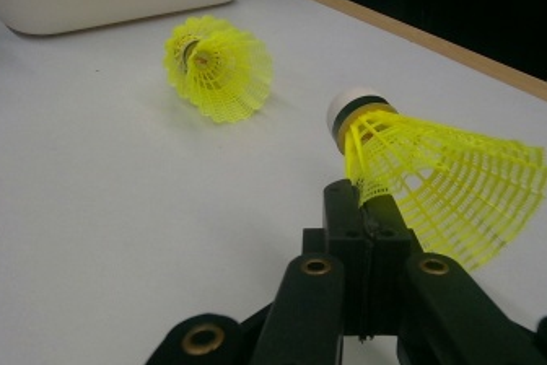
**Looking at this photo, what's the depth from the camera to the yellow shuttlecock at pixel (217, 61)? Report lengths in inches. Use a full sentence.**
The yellow shuttlecock at pixel (217, 61) is at a depth of 10.3 in.

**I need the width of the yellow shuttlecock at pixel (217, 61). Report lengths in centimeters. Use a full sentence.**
From the image, the width of the yellow shuttlecock at pixel (217, 61) is estimated at 7.9 cm.

